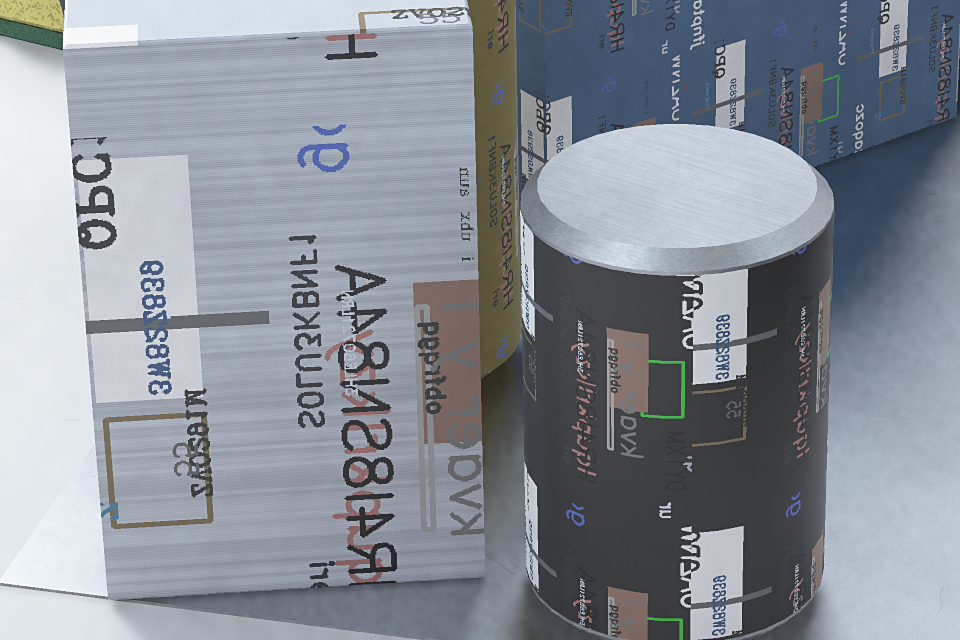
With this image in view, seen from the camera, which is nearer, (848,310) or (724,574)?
(724,574)

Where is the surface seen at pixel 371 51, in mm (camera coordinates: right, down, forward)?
(-25, -62, 836)

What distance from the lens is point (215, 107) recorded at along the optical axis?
84.0 centimetres

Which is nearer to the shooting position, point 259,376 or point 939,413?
point 259,376

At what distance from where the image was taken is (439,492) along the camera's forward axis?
2.934ft

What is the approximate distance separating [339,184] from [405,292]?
0.03 m

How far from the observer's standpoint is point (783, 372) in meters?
0.84

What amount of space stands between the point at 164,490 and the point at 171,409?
23 millimetres

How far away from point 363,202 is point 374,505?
8.4 centimetres

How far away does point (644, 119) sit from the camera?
3.473ft

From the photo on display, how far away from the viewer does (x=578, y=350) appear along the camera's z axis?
2.764ft

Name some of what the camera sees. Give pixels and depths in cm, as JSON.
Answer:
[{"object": "box", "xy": [279, 290], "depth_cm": 86.4}]

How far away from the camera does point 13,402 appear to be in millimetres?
993

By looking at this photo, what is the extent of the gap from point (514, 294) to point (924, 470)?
12.4cm

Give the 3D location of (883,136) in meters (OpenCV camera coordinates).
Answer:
(0.125, -0.057, 1.121)

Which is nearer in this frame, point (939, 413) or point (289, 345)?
point (289, 345)

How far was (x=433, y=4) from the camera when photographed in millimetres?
846

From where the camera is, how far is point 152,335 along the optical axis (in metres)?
0.87
